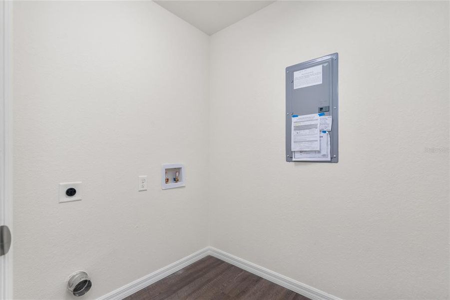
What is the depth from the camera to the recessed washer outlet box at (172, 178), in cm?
199.8
